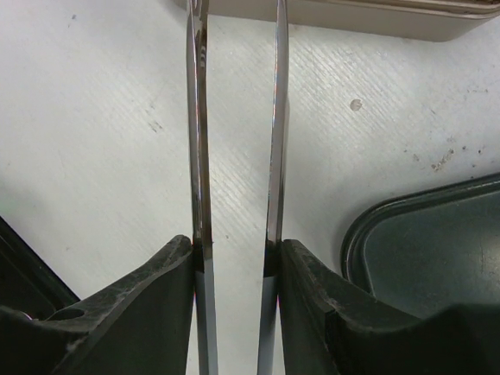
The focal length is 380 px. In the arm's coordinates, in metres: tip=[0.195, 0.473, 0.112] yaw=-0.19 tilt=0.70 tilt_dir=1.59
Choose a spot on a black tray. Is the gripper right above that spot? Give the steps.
Black tray: pixel (498, 238)
Spot straight below the gripper: (264, 199)
Gap right in the picture ≈ 0.144 m
Gap up in the picture ≈ -0.019 m
Picture right, in the arm's axes = (cos(yaw), sin(yaw)) = (cos(-0.19), sin(-0.19)) = (0.982, -0.189)
Picture up, in the arm's axes = (-sin(yaw), cos(yaw)) = (0.189, 0.982)
Move = gap right × picture right + gap up × picture up = 0.144 × (0.982, -0.189) + (-0.019) × (0.189, 0.982) = (0.138, -0.046) m
Goal = tip + move = (0.195, 0.473) + (0.138, -0.046) = (0.333, 0.427) m
Length of the move = √(0.138² + (-0.046)²) = 0.145 m
Lined up (within 0.02 m)? 0.145 ≥ 0.02, so no
